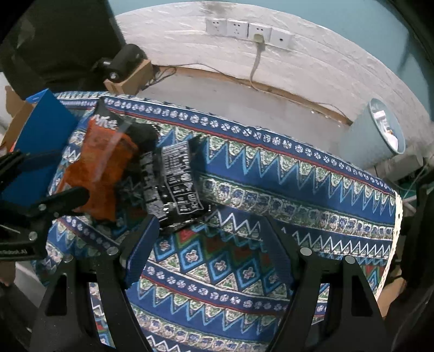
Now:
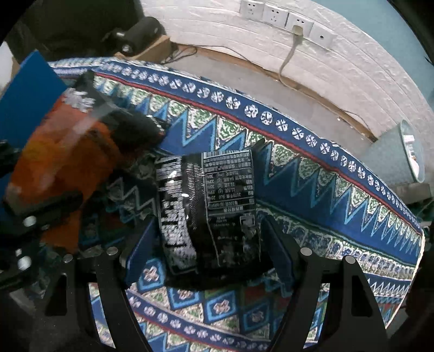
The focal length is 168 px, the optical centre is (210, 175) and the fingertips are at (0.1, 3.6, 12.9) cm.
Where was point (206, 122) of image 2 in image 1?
[169, 131]
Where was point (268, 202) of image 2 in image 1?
[212, 174]
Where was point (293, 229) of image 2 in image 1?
[233, 191]
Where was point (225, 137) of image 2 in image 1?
[180, 138]
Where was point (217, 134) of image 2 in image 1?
[175, 137]
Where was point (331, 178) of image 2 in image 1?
[256, 152]
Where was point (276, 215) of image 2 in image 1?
[219, 182]
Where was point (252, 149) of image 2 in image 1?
[190, 140]
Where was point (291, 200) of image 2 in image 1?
[228, 171]
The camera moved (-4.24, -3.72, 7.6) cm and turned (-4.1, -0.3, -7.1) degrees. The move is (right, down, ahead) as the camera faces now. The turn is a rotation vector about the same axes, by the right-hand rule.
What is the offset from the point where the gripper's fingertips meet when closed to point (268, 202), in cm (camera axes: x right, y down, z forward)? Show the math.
Same point in image 1: (212, 174)
Lens distortion: small
Corrected for the turn = (212, 174) rotated by (4.1, 0.3, 7.1) degrees = (214, 162)
Disparity in x = 214 - 268 = -54 px
Pixels from centre = 214 - 210 = 4 px
Depth = (focal length * move right - pixels from centre * move ahead) / disparity = (168 * (-4.24) - 4 * 7.6) / (-54) = (-712.32 - 30.4) / (-54) = -742.72 / (-54) = 13.8 cm
Right of the camera ~ 5.0 cm
Down from the camera ~ 2.4 cm
Offset = (right, down, depth) - fingertips = (5.0, 2.4, 13.8) - (0.1, 3.6, 12.9) = (4.9, -1.2, 0.9) cm
Between the fingers? maybe
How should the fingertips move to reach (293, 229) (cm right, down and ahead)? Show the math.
Same point in image 1: (233, 191)
Lens distortion: too large to triangulate
Depth ~ 12.2 cm
Right of the camera ~ 6.9 cm
Down from the camera ~ 4.5 cm
Offset = (right, down, depth) - fingertips = (6.9, 4.5, 12.2) - (0.1, 3.6, 12.9) = (6.8, 0.9, -0.7) cm
Between the fingers? no
